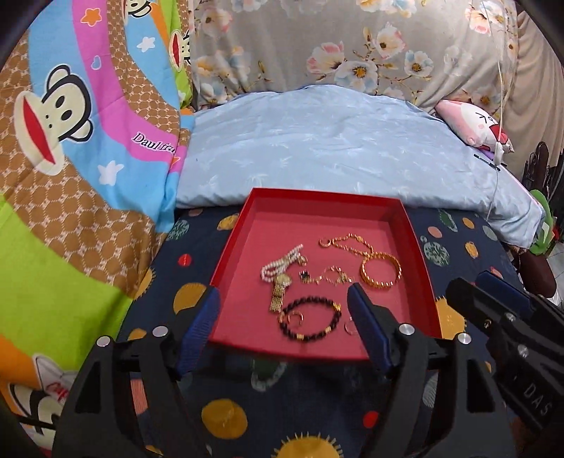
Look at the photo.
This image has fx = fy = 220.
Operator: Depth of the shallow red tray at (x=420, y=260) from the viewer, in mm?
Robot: 226 mm
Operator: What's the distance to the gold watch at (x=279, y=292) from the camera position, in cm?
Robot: 24.6 cm
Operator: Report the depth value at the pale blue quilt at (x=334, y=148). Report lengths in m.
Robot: 0.476 m
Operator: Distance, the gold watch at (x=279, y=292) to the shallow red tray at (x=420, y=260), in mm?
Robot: 177 mm
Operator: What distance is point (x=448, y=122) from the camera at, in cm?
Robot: 74.2 cm
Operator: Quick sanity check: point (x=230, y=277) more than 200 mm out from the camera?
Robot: Yep
